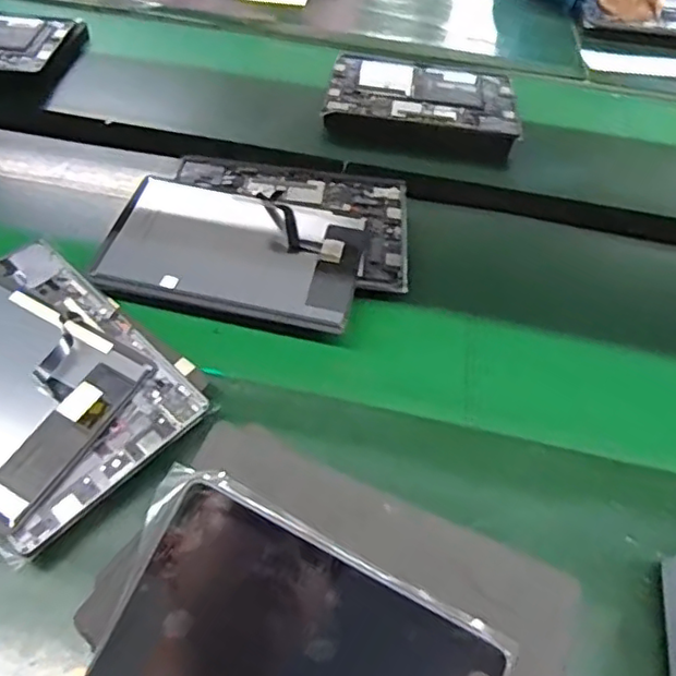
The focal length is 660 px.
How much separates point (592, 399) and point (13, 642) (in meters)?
0.481

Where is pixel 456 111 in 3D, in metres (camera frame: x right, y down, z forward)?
(0.155, -0.300, 0.854)

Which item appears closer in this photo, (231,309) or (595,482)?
(595,482)

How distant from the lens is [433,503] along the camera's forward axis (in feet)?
1.772

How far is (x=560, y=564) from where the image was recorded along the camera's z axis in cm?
51.7

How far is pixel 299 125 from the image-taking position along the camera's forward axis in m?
1.215

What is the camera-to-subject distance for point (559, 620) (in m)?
0.409

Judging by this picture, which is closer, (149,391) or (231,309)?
(149,391)

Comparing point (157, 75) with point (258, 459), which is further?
point (157, 75)

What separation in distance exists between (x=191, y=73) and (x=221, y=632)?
2.977 ft

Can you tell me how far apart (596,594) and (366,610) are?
10.13 inches

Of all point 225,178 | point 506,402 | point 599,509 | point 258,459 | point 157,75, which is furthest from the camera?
point 157,75

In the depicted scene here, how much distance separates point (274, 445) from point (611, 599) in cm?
26.4

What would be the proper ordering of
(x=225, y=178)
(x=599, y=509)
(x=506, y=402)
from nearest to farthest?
(x=599, y=509)
(x=506, y=402)
(x=225, y=178)

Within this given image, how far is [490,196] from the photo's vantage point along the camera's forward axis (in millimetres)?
784

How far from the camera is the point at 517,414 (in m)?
0.595

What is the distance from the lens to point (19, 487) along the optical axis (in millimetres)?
486

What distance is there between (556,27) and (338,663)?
1.178 meters

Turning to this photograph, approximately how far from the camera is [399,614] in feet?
1.066

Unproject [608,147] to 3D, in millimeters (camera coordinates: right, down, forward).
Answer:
(594, -423, 1451)

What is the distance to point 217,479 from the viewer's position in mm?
334

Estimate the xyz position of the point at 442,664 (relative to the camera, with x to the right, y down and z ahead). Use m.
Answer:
(0.046, 0.145, 0.323)

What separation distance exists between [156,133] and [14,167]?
0.601ft
